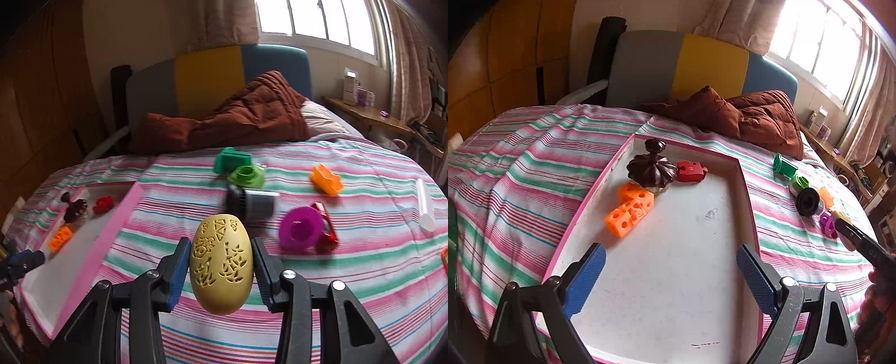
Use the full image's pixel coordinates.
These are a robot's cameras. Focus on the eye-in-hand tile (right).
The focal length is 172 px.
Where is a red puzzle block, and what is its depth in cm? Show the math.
Pixel: (690, 172)
Endpoints: (690, 183), (693, 162)
Size in pixels = sqrt((693 - 690)**2 + (183 - 162)**2) = 21 px
True size ~ 3.2 cm
Depth = focal length * true size / size in pixels = 172 * 3.2 / 21 = 26.2 cm
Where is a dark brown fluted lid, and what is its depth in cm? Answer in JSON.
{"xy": [651, 168], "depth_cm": 20.6}
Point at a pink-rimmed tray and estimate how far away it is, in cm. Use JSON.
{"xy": [709, 251], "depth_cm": 18.2}
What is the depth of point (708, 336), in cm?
11.7
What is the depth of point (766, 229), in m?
0.223
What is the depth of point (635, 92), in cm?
83.6
